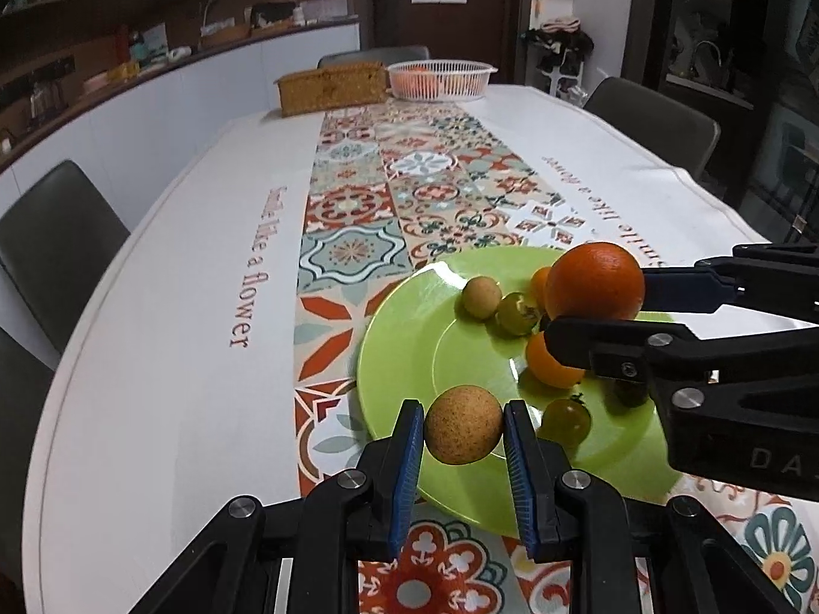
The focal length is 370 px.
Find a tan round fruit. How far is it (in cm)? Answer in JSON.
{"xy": [462, 427], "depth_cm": 10.9}
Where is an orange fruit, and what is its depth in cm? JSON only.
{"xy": [595, 281], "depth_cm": 11.8}
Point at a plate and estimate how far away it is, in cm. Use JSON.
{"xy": [422, 349], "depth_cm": 23.0}
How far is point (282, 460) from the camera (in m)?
0.182
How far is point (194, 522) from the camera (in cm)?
14.5
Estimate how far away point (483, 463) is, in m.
0.179
